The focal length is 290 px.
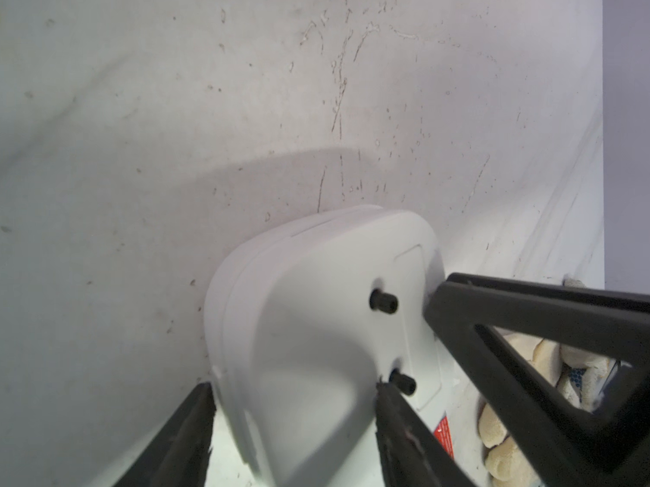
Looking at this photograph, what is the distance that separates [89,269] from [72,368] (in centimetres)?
2.7

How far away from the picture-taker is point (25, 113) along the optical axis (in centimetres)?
6.7

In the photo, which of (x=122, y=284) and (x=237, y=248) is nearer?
(x=122, y=284)

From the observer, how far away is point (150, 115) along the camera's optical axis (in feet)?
0.280

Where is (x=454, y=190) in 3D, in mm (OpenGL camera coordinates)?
(84, 33, -200)

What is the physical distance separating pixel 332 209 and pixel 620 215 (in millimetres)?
559

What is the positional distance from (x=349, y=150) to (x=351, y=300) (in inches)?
3.03

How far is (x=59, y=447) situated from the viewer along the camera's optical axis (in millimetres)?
77

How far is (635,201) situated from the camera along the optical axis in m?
0.472

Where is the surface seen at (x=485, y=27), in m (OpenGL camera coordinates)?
(0.113, 0.145, -0.216)

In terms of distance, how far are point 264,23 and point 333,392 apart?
0.409 ft

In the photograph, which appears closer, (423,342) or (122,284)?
(122,284)

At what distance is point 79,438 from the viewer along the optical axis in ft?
0.261

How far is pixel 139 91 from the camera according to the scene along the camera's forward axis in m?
0.083

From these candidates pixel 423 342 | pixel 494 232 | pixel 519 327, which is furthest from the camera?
pixel 494 232

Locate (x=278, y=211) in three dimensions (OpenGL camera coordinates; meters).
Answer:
(-0.020, 0.012, -0.117)

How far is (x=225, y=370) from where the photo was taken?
0.270ft

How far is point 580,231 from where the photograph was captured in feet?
1.252

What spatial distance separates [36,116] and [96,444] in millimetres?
90

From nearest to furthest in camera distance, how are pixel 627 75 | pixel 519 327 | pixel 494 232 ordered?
1. pixel 519 327
2. pixel 494 232
3. pixel 627 75

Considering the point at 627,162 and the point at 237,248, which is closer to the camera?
the point at 237,248

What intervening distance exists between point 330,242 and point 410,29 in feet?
0.474

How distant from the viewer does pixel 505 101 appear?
0.794 ft
